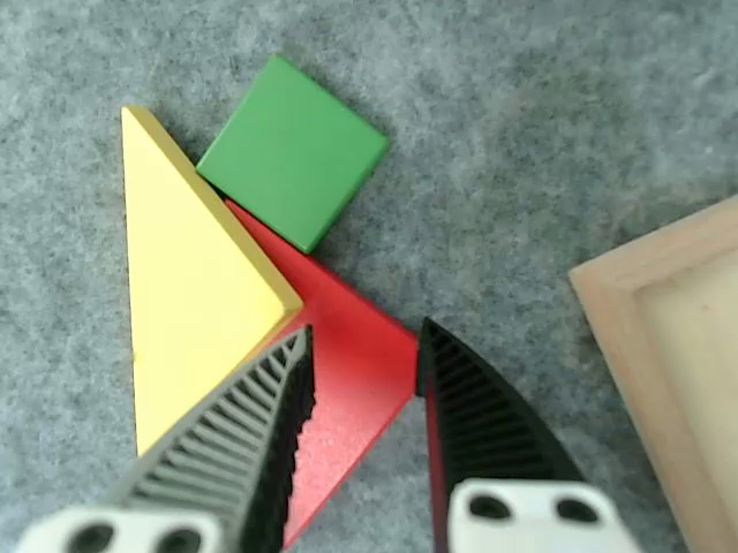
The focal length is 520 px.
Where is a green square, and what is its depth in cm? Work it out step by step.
Location: (293, 152)
Edge pixels: (234, 110), (351, 198)
Size in the image = √((351 − 234)² + (198 − 110)²) = 146 px
Physical size ≈ 3.6 cm
Depth = focal length × physical size ÷ size in the image = 520 × 3.6 ÷ 146 = 12.8 cm
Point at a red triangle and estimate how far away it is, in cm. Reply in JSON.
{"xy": [346, 392], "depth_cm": 13.3}
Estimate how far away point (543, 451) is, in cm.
8.8
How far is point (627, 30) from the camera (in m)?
0.126
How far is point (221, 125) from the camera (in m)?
0.139
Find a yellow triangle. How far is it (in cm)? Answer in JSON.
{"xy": [185, 277], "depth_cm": 12.9}
